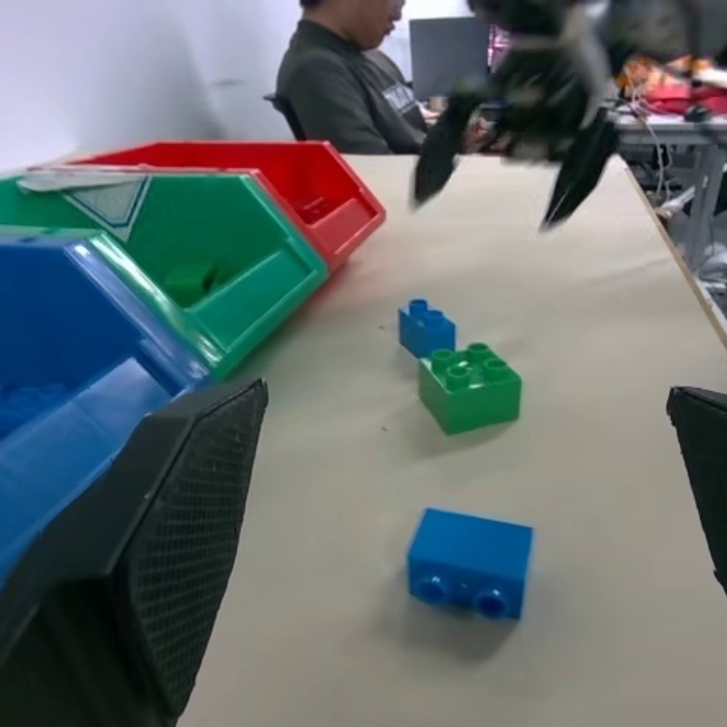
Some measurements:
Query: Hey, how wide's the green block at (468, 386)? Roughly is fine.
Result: Around 4 centimeters across.
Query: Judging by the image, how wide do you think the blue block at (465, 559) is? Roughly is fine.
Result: Approximately 3 centimeters.
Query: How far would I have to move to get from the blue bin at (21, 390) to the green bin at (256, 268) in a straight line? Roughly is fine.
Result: Estimated: 11 centimeters.
